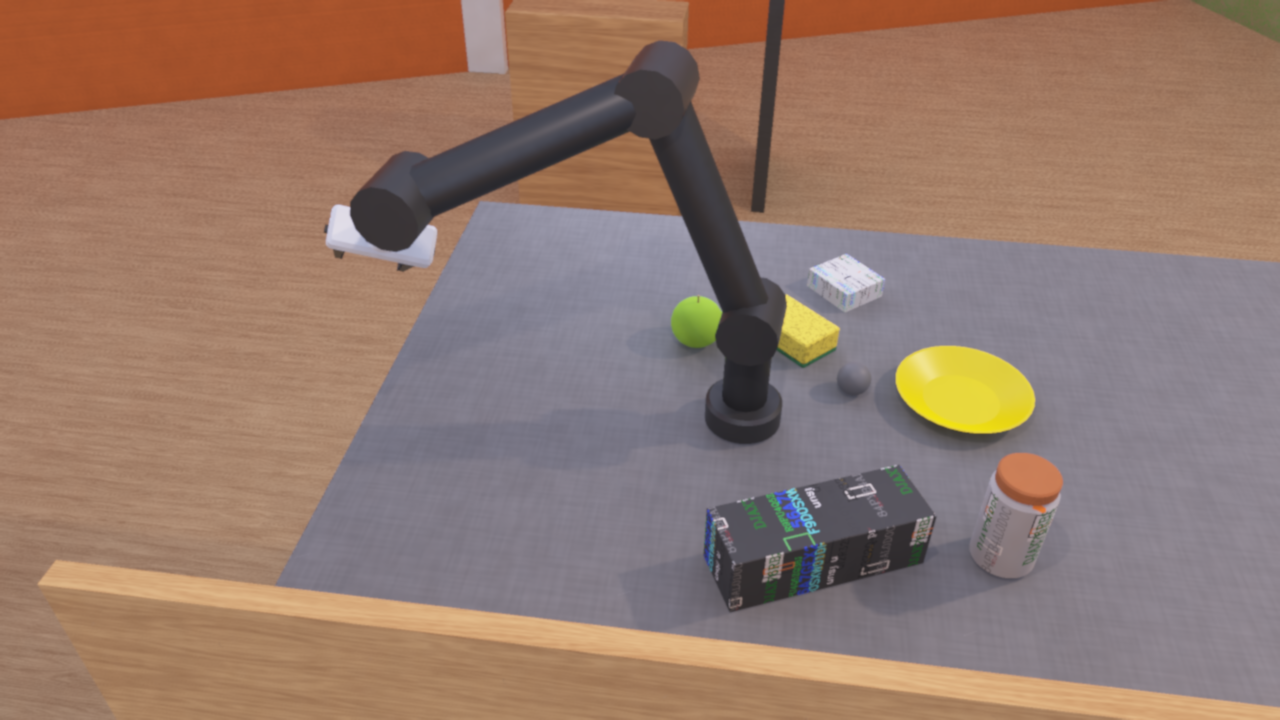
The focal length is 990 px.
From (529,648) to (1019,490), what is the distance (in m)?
0.501

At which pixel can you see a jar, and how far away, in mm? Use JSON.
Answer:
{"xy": [1016, 515], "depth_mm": 896}

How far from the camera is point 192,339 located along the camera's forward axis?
262.7cm

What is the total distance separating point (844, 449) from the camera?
1.092 m

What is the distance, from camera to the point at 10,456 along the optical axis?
7.472 feet

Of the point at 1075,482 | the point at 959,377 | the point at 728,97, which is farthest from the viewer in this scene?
the point at 728,97

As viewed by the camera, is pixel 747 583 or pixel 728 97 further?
pixel 728 97

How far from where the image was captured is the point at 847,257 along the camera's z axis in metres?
1.345

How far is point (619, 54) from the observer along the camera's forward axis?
2.740 meters

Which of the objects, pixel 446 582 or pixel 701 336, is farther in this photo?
pixel 701 336

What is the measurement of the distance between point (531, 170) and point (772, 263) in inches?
22.28

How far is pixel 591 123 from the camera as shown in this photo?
883mm

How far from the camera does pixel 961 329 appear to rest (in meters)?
1.267

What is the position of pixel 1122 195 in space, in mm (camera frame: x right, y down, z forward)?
(1600, -546, 3273)

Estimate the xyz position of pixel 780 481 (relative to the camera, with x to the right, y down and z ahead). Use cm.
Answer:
(15.0, 13.0, 105.3)

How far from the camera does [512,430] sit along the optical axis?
1112mm

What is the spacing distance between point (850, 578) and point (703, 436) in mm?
242

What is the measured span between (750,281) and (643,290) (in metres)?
0.355
